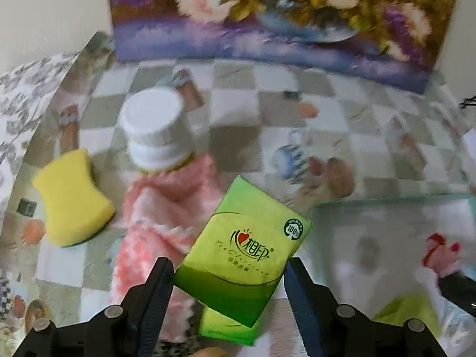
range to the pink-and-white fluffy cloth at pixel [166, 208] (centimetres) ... 19.7
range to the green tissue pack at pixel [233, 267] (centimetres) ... 11.3
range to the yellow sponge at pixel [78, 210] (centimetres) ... 21.5
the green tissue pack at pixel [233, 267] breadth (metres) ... 0.043
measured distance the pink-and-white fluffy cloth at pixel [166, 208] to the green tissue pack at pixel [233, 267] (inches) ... 4.0
